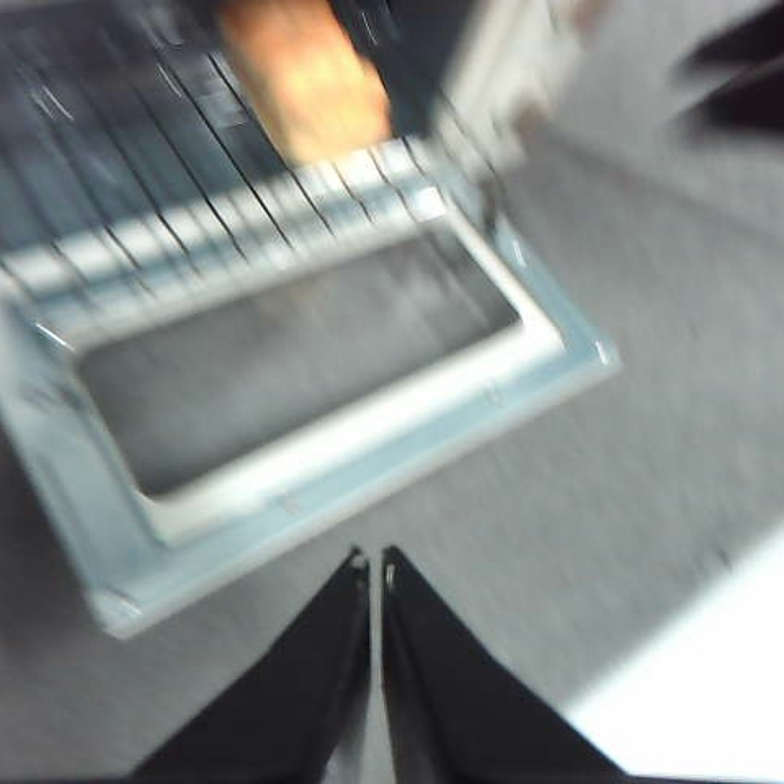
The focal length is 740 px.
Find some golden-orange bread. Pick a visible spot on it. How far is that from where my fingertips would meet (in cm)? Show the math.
Where the fingertips would meet: at (382, 571), depth: about 12.3 cm
Golden-orange bread: at (319, 98), depth: about 34.7 cm
Ahead = object depth - fingertip depth = 34.7 - 12.3 = 22.4 cm
Right of the fingertips: about -2.8 cm
Down from the fingertips: about -16.7 cm
Distance = sqrt(ahead^2 + right^2 + down^2) = sqrt(22.4^2 + (-2.8)^2 + (-16.7)^2) = 28.1 cm
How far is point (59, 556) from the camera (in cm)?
32.5
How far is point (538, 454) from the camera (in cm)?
41.2
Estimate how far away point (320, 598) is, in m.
0.100
